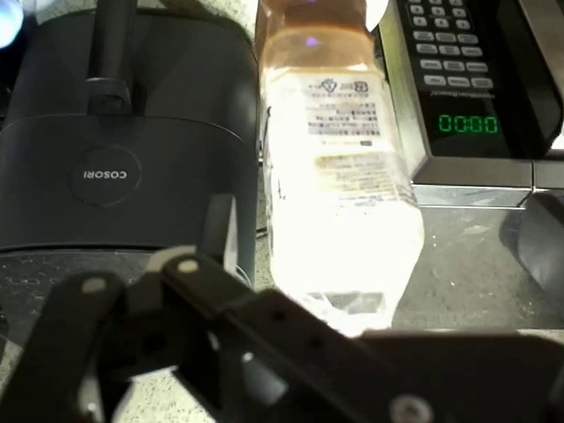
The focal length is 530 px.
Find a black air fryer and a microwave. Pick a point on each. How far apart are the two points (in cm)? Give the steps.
Black air fryer: at (127, 140), depth ~ 46.5 cm
Microwave: at (563, 71), depth ~ 36.9 cm
Difference across the image ~ 33.5 cm
Depth difference = 46.5 - 36.9 = 9.6 cm
Distance = sqrt(difference across the image**2 + depth difference**2) = sqrt(33.5**2 + 9.6**2) = 34.8 cm
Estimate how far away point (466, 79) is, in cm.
41.0
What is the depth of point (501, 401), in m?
0.081
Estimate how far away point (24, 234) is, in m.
0.413
